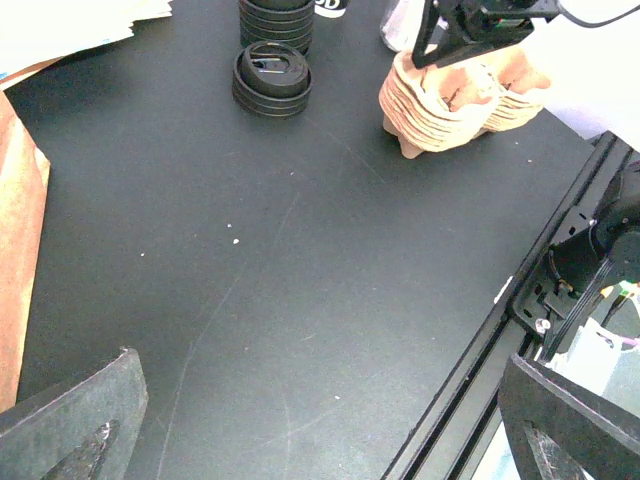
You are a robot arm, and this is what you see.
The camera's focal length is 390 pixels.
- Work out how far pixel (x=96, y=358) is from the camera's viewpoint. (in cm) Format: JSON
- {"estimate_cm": 28.8}
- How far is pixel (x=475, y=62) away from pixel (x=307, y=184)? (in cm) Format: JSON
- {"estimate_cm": 23.5}
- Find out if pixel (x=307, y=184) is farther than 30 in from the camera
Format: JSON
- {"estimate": false}
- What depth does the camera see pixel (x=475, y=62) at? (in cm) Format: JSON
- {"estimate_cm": 43.5}
